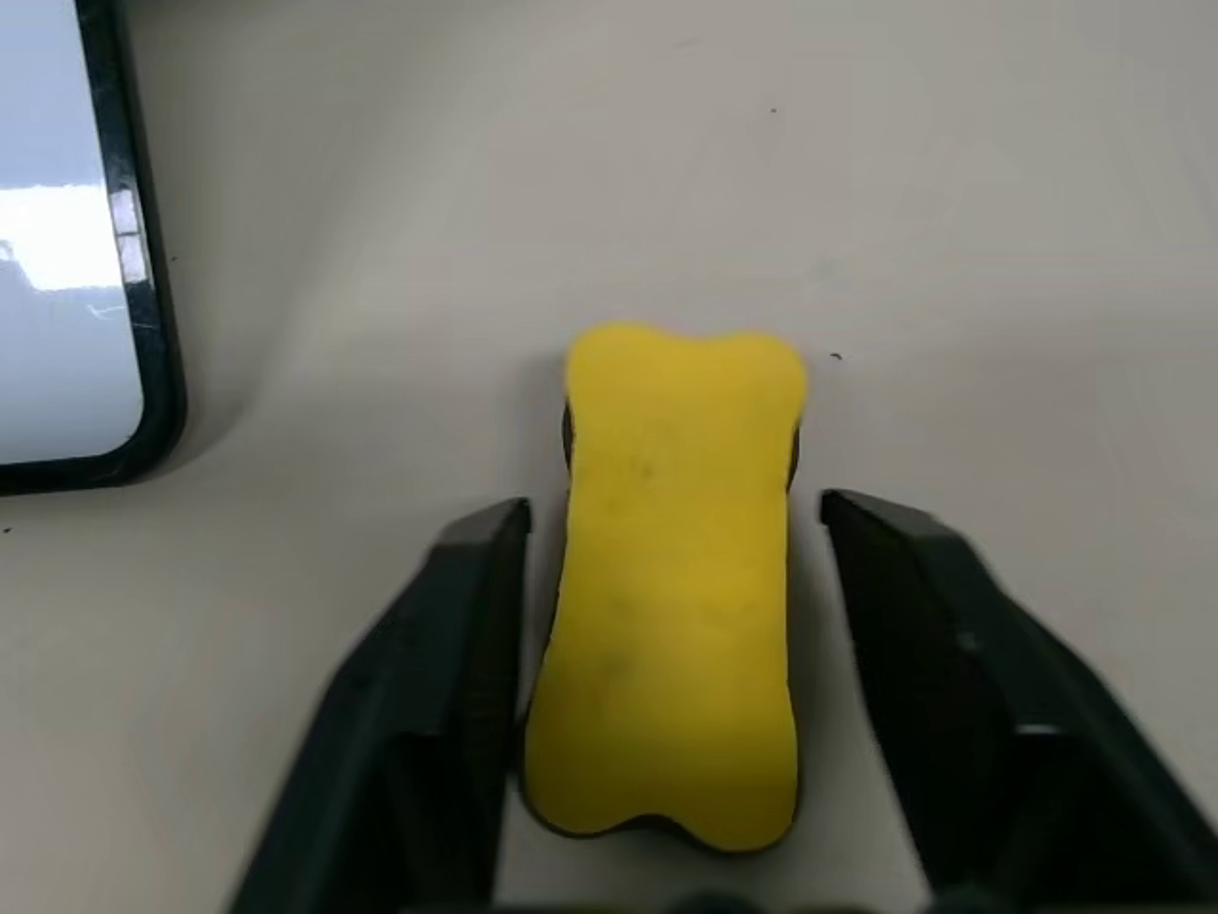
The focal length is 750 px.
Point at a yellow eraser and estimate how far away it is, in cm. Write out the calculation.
Location: (661, 718)
Edges: (657, 817), (689, 340)
Size in pixels = √((689 - 657)² + (817 - 340)²) = 478 px
Real size ≈ 6.0 cm
Depth = focal length × real size / size in pixels = 750 × 6.0 / 478 = 9.4 cm
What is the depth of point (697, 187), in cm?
12.9
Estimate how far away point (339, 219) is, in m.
0.121
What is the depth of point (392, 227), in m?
0.122
